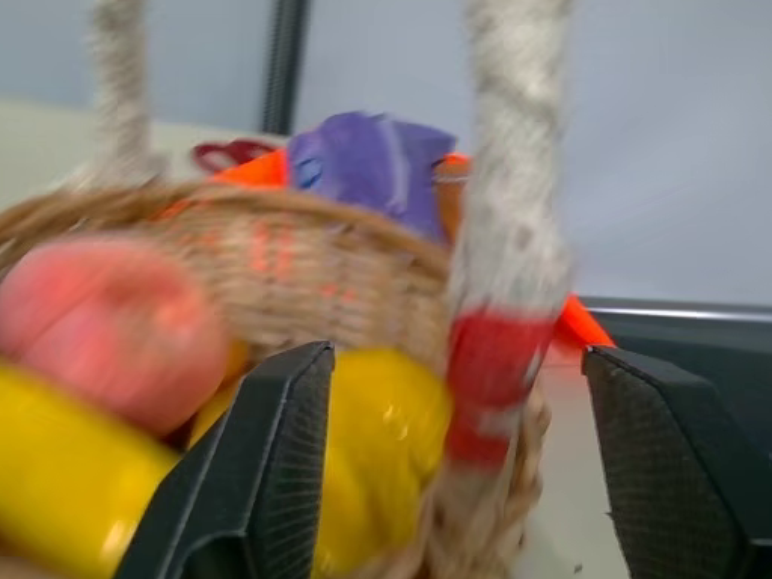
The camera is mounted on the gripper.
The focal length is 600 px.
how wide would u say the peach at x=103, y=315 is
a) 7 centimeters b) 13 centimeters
a)
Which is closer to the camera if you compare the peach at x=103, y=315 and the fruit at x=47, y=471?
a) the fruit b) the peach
a)
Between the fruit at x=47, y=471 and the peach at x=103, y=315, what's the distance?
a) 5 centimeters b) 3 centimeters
a)
